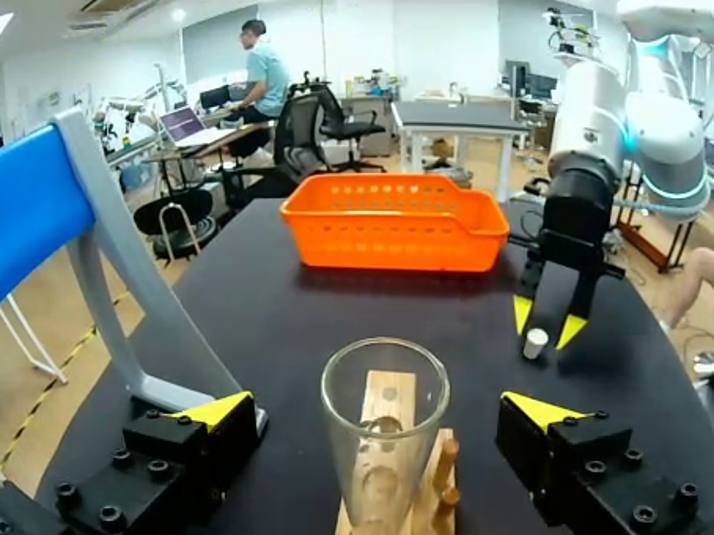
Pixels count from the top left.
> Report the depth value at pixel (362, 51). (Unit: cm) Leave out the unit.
413
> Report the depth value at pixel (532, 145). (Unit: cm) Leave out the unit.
390
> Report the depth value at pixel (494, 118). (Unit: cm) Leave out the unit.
173
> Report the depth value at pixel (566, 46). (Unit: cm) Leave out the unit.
145
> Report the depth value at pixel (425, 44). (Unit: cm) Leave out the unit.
399
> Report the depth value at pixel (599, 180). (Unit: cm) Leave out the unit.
25
